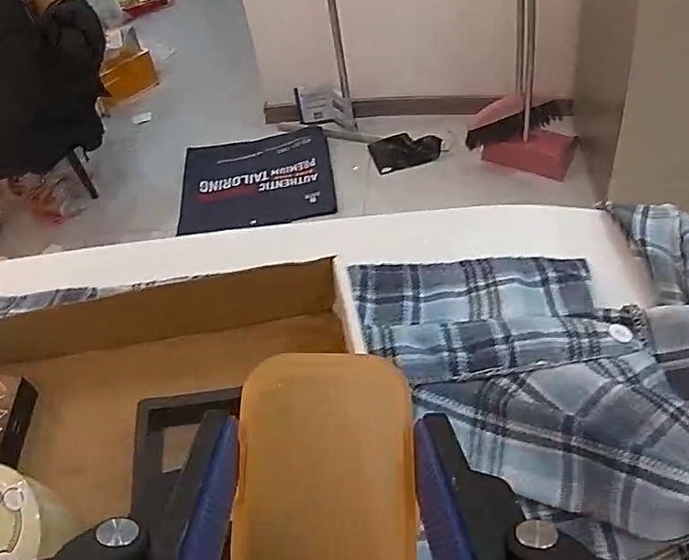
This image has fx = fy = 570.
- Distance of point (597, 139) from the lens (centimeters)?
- 128.6 cm
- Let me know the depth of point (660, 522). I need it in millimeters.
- 178 mm
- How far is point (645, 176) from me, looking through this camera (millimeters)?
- 1172 mm
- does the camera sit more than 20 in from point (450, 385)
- no
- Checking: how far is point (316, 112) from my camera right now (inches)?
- 65.3 in
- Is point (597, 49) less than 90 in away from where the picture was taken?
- yes
